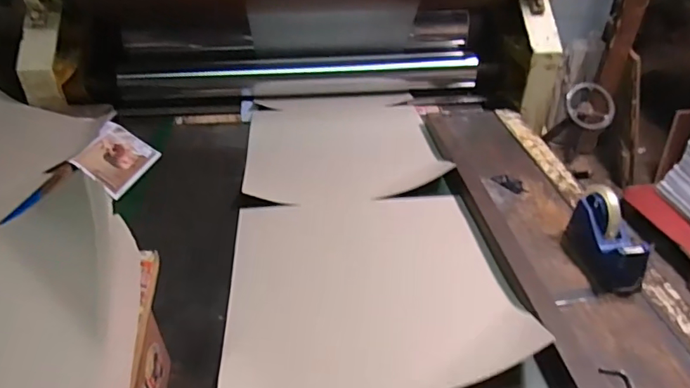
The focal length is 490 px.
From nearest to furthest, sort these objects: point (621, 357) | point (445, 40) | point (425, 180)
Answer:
point (621, 357), point (425, 180), point (445, 40)

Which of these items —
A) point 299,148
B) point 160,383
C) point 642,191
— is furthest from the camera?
point 642,191

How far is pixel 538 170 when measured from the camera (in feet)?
3.666

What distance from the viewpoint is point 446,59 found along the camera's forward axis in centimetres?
147.1

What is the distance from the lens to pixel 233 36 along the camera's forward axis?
1517 millimetres

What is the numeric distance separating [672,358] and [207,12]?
1.379 metres

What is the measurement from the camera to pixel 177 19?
56.03 inches

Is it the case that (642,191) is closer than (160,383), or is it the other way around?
(160,383)

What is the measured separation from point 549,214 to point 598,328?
29.1cm

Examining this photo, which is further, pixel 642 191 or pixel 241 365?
pixel 642 191

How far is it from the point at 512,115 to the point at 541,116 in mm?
81

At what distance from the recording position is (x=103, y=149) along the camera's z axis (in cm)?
103.1

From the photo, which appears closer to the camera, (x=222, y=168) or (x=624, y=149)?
(x=222, y=168)

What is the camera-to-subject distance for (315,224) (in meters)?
0.968

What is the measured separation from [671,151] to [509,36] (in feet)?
4.764

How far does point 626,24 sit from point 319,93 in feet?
5.001

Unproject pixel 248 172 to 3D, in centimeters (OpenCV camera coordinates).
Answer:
(-21.2, -4.6, 108.0)

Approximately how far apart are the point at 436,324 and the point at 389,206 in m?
0.299

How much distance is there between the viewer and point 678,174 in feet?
7.068

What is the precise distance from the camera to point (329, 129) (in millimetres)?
1274

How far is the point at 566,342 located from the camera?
684 millimetres

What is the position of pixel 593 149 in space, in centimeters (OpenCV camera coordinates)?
(125.8, -22.3, 249.4)

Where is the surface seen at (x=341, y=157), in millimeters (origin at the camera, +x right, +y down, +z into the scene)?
(-8, -86, 1163)
